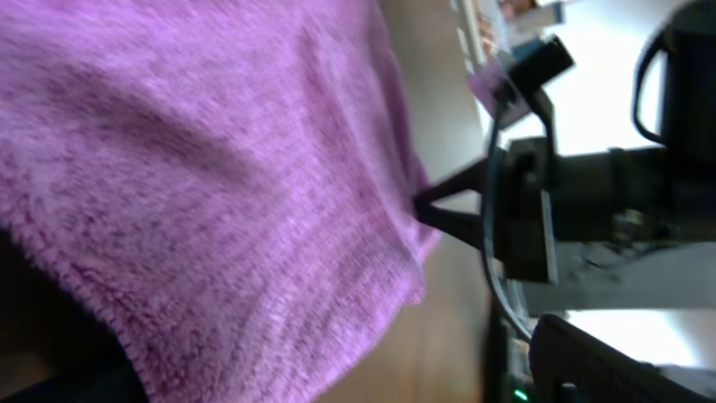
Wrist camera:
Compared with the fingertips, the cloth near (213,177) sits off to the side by 46 mm to the left.
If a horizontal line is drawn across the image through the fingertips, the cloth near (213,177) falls above it.
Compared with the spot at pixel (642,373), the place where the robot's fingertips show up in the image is higher.
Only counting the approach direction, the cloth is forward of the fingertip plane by 37 mm.
